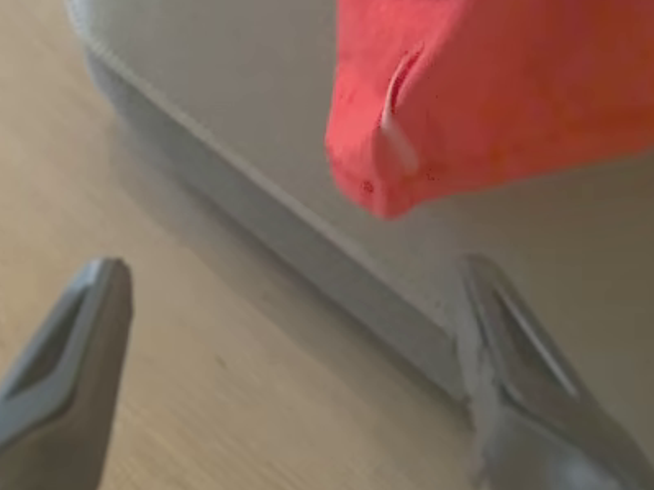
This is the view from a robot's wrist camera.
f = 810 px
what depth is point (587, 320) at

That's 0.395 metres.

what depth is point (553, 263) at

That's 0.392 metres.

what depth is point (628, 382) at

That's 0.399 metres.

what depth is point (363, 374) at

That's 0.561 metres.

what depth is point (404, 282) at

That's 0.457 metres.

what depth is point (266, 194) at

That's 0.502 metres.

